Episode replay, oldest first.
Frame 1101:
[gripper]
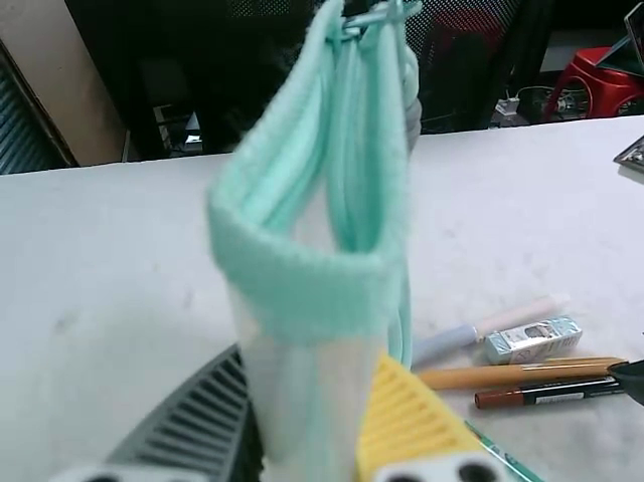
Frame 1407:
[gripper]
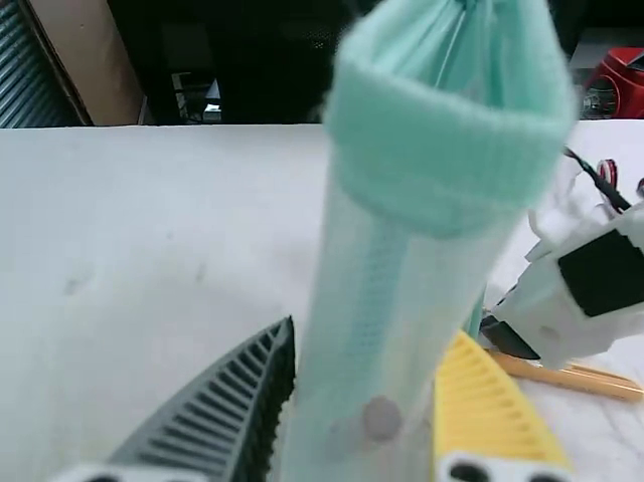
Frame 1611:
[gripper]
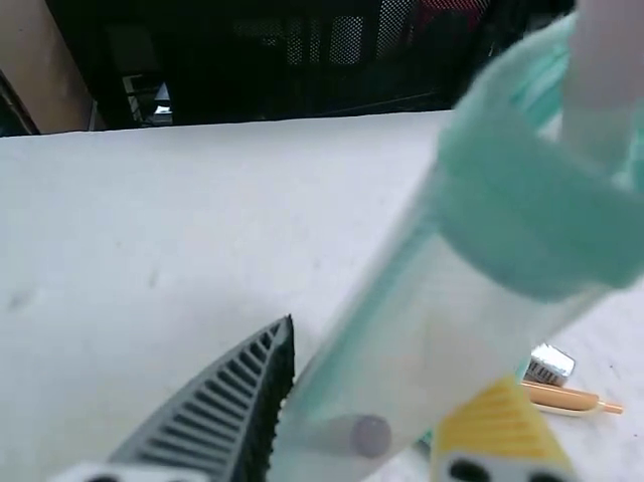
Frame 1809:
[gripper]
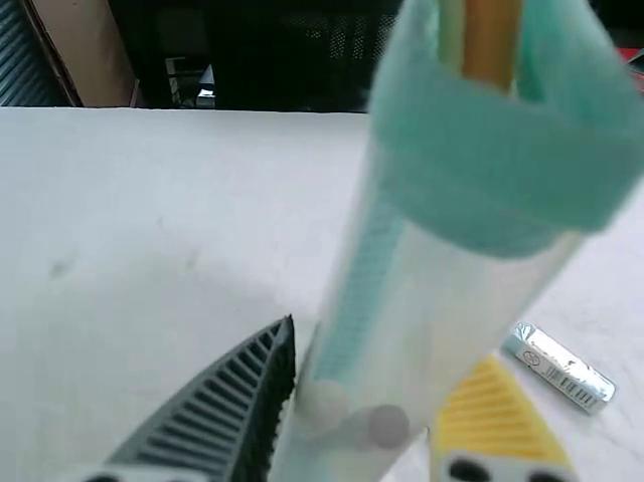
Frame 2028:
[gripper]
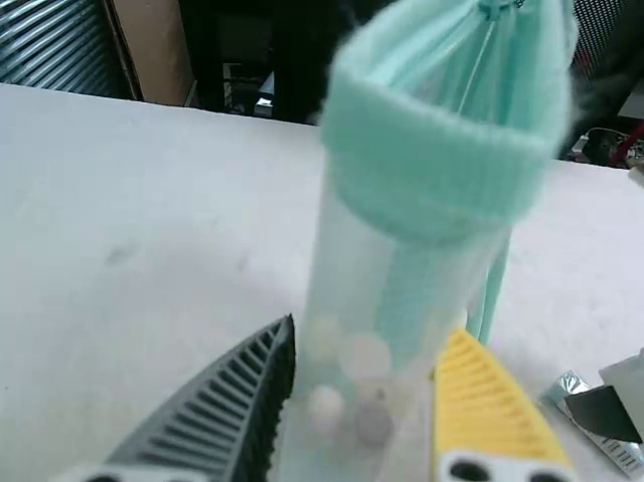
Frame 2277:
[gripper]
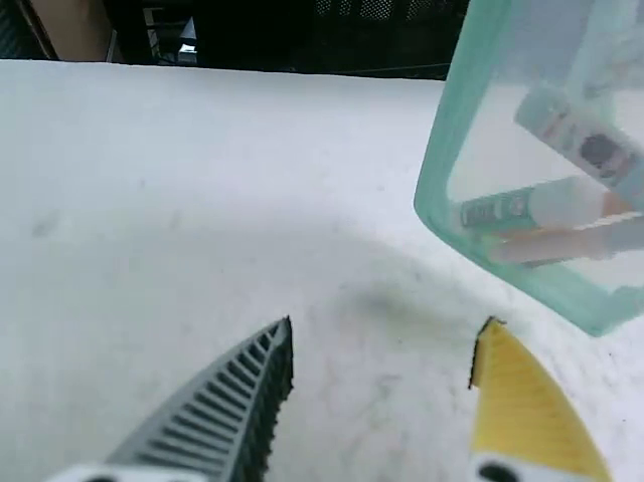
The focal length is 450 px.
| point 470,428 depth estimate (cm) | 24.0 |
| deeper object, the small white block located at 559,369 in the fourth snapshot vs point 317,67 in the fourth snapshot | point 317,67 in the fourth snapshot |
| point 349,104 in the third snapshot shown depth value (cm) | 62.4 |
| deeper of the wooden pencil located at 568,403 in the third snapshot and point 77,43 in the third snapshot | point 77,43 in the third snapshot |
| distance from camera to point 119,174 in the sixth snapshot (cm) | 33.4 |
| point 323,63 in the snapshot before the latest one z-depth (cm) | 56.8 |
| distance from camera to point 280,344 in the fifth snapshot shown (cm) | 12.0 |
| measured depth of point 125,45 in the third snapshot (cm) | 141.1 |
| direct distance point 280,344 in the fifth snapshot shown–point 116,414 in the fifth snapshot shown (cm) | 15.4 |
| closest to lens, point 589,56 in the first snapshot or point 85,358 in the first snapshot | point 85,358 in the first snapshot |
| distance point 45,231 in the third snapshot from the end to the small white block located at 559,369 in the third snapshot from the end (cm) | 33.9 |
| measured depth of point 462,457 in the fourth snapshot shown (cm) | 8.1 |
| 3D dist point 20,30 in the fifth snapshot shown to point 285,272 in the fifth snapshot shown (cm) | 73.6 |
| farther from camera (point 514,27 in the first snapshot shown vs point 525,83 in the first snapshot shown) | point 525,83 in the first snapshot shown |
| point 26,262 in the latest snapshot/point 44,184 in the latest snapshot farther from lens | point 44,184 in the latest snapshot |
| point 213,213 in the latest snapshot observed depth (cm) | 32.0 |
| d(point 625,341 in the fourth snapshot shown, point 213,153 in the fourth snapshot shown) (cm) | 33.9 |
